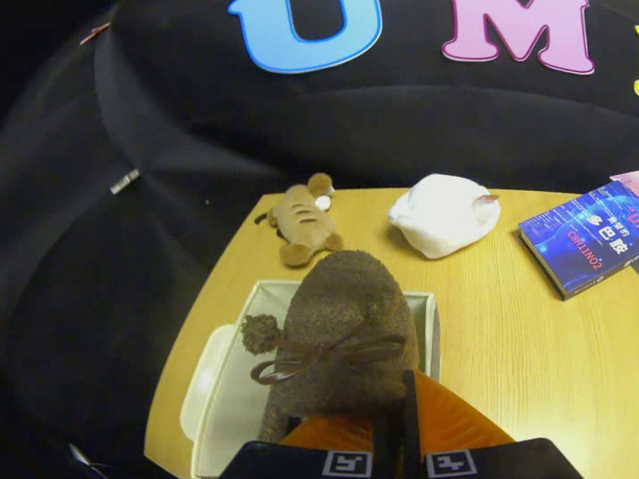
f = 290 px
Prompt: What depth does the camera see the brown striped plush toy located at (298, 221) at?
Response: About 549 mm.

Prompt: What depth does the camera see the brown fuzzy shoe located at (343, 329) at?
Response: About 144 mm.

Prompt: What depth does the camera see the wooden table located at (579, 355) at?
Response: About 247 mm.

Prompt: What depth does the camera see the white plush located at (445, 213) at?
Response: About 402 mm.

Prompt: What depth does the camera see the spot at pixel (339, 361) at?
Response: About 125 mm.

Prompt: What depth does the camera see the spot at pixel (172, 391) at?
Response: About 421 mm.

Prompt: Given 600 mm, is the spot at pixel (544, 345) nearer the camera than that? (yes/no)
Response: Yes.

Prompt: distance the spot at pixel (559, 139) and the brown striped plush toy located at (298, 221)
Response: About 635 mm.

